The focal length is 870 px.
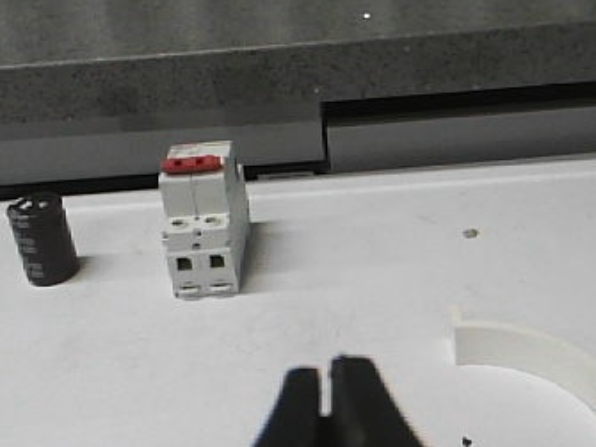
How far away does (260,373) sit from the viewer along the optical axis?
1.367 ft

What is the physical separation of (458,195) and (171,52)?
20.0 cm

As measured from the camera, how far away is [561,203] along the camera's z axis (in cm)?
52.1

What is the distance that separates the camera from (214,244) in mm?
461

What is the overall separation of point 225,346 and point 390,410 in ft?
1.14

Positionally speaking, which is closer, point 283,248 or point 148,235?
point 283,248

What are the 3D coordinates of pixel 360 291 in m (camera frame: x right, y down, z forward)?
(0.033, 0.036, 0.466)

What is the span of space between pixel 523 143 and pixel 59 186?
316 millimetres

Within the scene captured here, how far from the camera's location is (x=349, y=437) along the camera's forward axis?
0.09 m

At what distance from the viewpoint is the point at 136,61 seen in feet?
1.78

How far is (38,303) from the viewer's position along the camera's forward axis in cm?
49.1

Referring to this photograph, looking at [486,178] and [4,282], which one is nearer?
[4,282]

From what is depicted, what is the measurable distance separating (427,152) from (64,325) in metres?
0.26

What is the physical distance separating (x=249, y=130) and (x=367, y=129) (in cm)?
7.8

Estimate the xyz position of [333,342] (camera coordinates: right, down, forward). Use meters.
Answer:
(0.017, 0.058, 0.431)

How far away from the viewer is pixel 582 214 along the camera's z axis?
0.51 metres

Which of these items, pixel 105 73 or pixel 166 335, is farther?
pixel 105 73

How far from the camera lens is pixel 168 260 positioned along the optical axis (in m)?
0.47

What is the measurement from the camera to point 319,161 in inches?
23.25

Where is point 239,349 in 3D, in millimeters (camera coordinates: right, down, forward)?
(-29, 62, 435)

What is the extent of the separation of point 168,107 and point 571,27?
0.25m

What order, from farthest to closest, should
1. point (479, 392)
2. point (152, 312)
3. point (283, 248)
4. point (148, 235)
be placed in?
point (148, 235)
point (283, 248)
point (152, 312)
point (479, 392)

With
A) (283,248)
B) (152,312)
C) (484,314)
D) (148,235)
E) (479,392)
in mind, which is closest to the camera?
(479,392)
